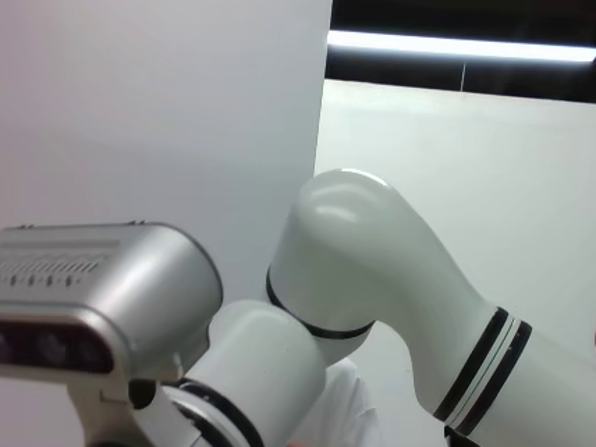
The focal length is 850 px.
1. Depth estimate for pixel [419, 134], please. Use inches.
128.4 inches
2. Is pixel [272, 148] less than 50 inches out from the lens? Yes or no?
yes
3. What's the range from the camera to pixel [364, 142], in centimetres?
323.2 centimetres
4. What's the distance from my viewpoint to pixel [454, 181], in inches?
125.4 inches
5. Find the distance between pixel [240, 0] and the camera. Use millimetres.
875 millimetres
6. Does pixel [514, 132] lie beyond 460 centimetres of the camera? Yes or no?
no
